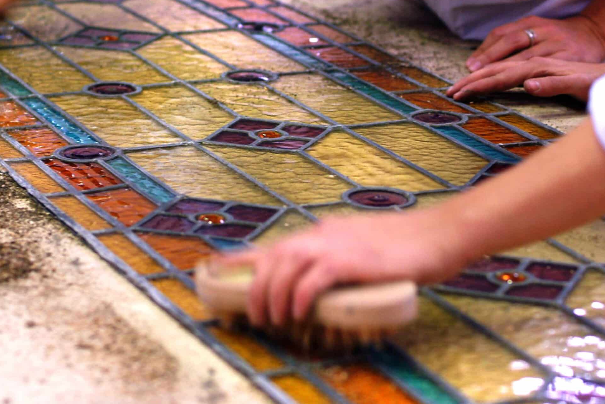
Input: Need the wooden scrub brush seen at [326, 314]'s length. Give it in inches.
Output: 6.1
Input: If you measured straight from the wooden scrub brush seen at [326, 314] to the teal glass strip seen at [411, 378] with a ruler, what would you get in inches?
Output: 3.3
